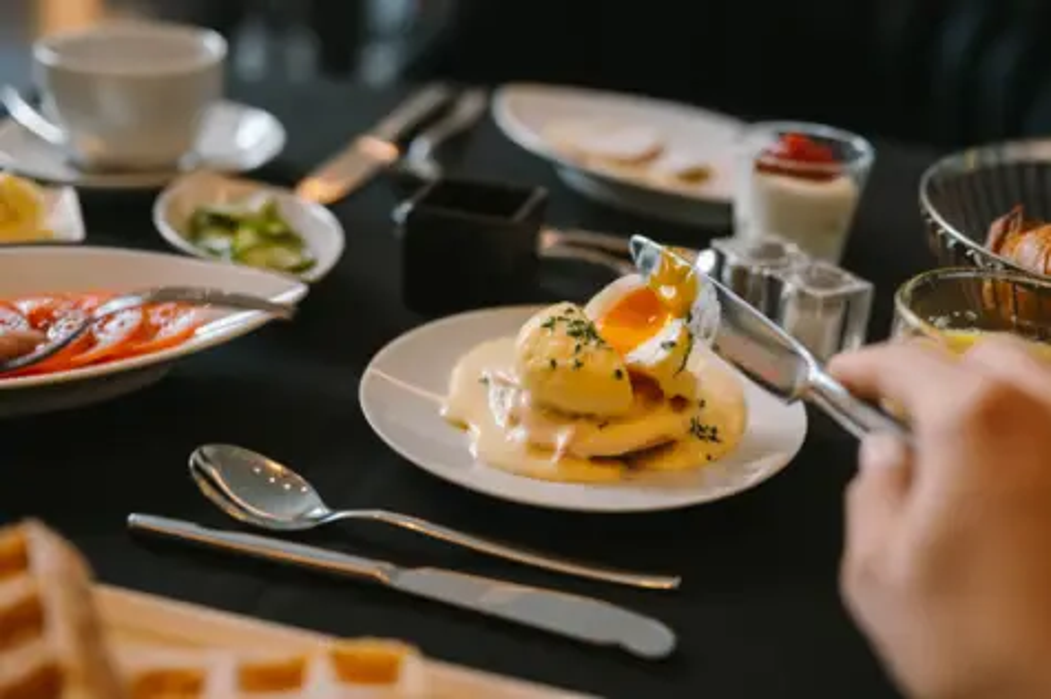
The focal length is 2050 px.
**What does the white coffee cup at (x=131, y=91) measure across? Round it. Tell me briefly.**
Somewhere near 9 centimetres.

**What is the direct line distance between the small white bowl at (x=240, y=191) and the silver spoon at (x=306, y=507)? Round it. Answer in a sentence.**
I get 30 centimetres.

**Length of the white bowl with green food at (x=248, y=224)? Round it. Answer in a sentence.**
I'd say 9 centimetres.

